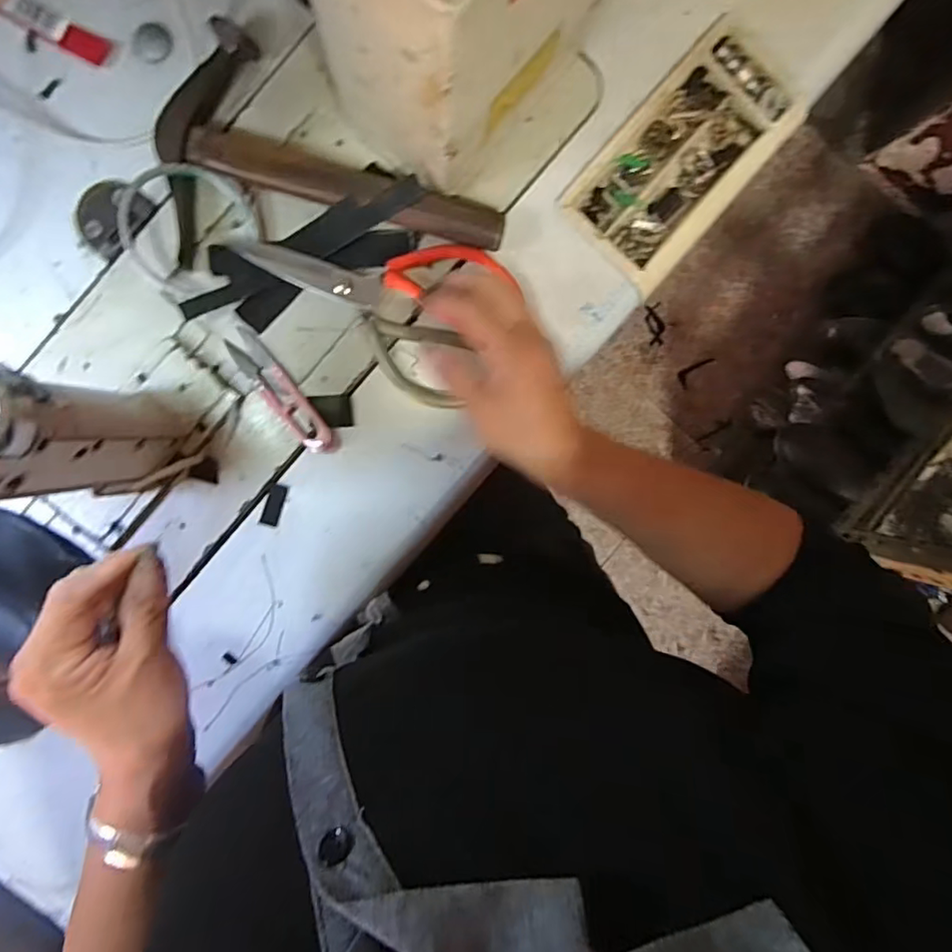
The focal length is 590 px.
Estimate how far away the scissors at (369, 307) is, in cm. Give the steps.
Edge pixels: (245, 239), (449, 408)
Physical size across the line of sight ≈ 18.5 cm
Size in the image = √((449 - 245)² + (408 - 239)²) = 265 px
Depth = focal length · physical size / size in the image = 590 · 18.5 / 265 = 41.2 cm
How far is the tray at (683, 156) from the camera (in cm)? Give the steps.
Edge pixels: (764, 62), (600, 248)
Physical size across the line of sight ≈ 18.1 cm
Size in the image = √((764 - 600)² + (248 - 62)²) = 248 px
Depth = focal length · physical size / size in the image = 590 · 18.1 / 248 = 43.1 cm
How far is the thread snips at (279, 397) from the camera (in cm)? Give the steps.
Edge pixels: (235, 328), (334, 448)
Physical size across the line of sight ≈ 10.7 cm
Size in the image = √((334 - 235)² + (448 - 328)²) = 156 px
Depth = focal length · physical size / size in the image = 590 · 10.7 / 156 = 40.5 cm
